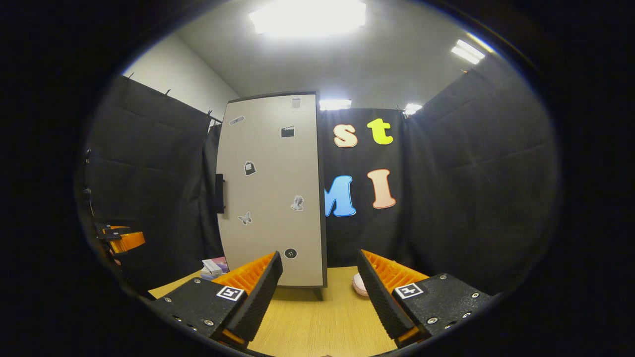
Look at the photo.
[request] farther from camera: the dark handle at pixel 220,193 than the point at 201,224? Return a boolean.
[reply] false
[request] Give an estimate of the distance between the point at 215,264 and the dark handle at pixel 220,193. (Unit: cm) A rough figure will do. Write numbers in words.
[reply] fifty-six centimetres
[request] Depth to the point at 237,128, please. (Unit: cm) A rough figure will do. Write numbers in words.
[reply] thirty-four centimetres
[request] i need the depth for the point at 321,202
(Unit: cm) A rough figure will do. Write numbers in words.
[reply] thirty-two centimetres
[request] How far is the point at 292,296 from where the picture was taken? (Unit: cm) A rough figure will do. Write numbers in words.
[reply] forty-eight centimetres
[request] Find the depth of the point at 215,264. (Unit: cm) A rough figure will do. Write numbers in words.
[reply] fifty-six centimetres
